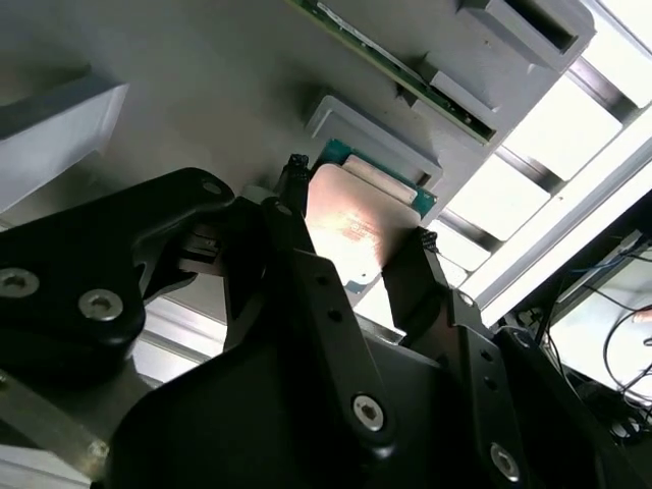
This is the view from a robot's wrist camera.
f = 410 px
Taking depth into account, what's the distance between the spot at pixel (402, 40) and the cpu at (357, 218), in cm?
6.8
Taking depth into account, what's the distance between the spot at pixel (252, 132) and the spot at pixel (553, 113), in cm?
12.7
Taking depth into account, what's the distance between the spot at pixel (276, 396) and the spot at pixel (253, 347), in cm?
1.1
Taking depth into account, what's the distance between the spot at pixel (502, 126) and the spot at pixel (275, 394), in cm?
12.4
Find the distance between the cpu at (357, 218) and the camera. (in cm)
14.3
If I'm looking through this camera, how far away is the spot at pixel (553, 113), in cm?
16.9
